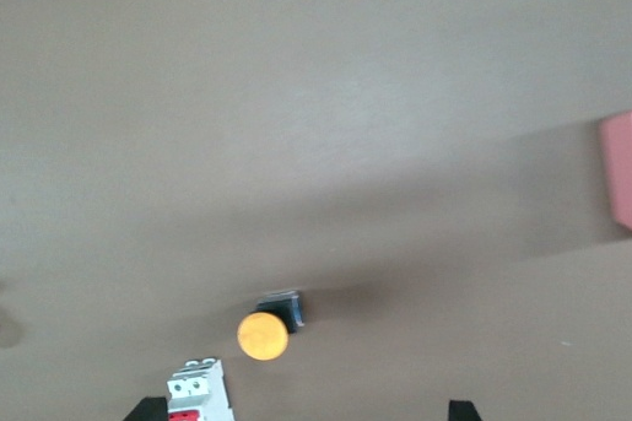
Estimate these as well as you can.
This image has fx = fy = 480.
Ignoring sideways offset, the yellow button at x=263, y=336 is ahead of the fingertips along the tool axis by 0.204 metres.
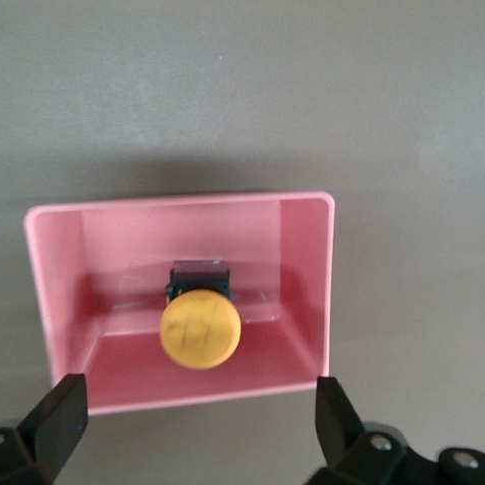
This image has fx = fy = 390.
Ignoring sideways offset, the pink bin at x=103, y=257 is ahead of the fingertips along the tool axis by 0.092 metres.
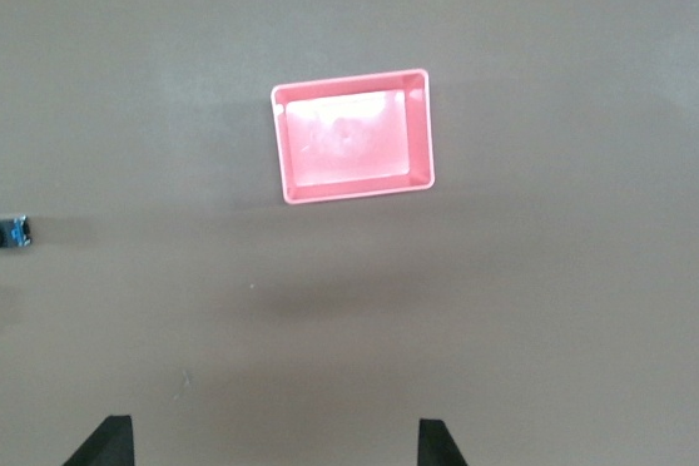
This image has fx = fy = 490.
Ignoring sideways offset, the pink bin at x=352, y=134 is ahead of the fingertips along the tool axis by 0.371 metres.
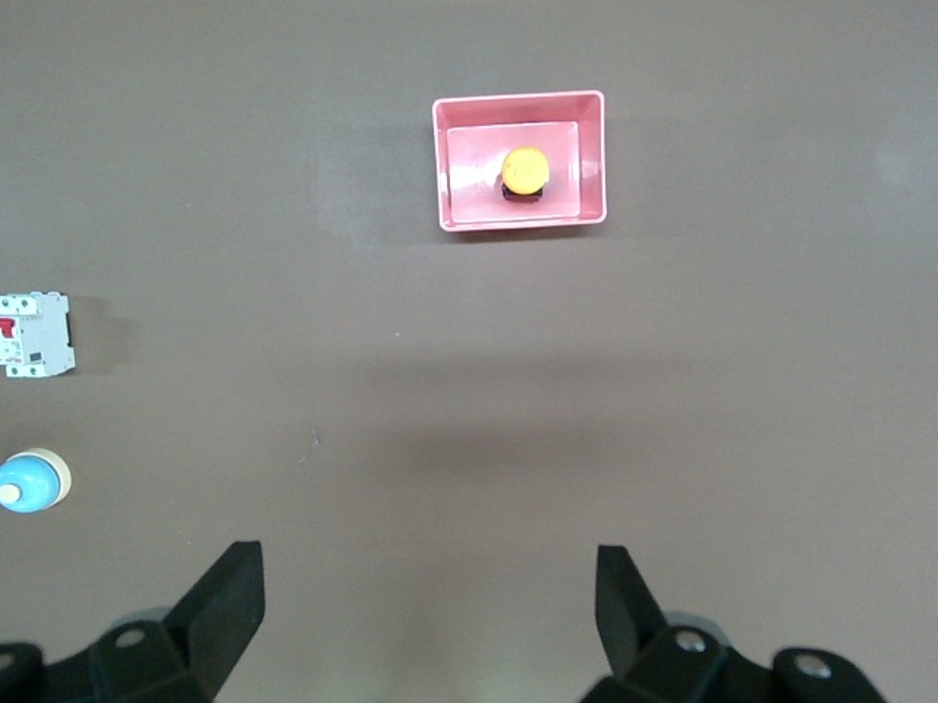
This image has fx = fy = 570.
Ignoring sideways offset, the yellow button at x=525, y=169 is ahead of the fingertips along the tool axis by 0.325 metres.
